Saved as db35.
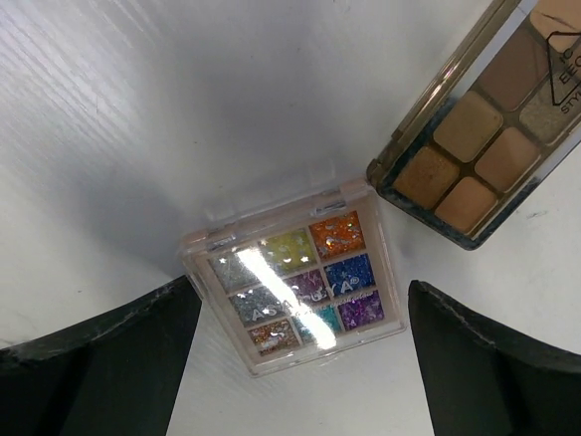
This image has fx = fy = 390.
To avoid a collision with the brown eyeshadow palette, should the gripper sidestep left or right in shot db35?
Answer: left
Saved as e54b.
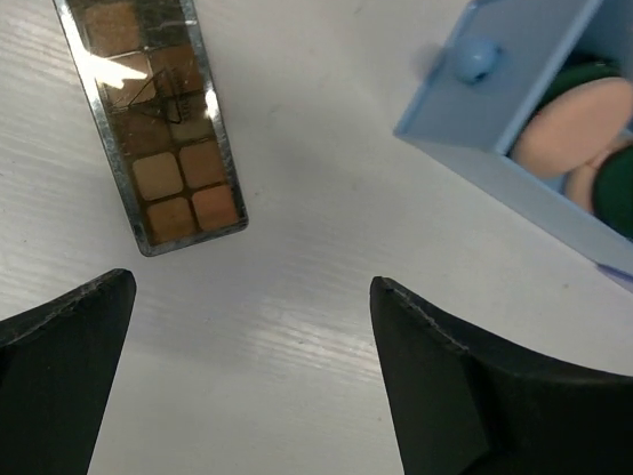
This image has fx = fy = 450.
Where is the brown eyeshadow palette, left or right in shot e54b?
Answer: left
